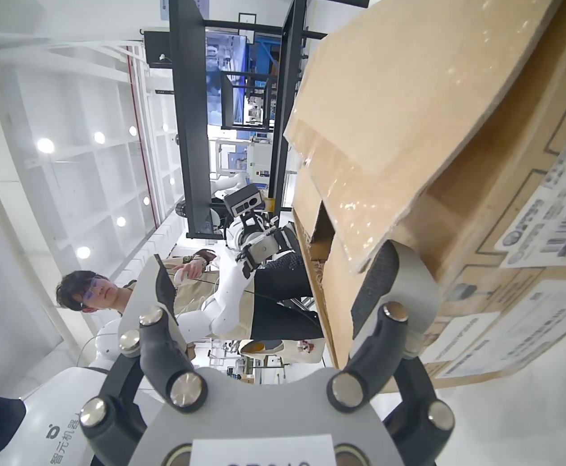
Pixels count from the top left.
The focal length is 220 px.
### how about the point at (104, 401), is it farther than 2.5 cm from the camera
yes

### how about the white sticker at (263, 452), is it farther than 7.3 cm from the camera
no

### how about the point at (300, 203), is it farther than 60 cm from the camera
no

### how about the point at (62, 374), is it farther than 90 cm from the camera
no

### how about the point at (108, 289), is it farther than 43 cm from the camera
yes

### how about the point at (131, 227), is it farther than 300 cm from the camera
yes

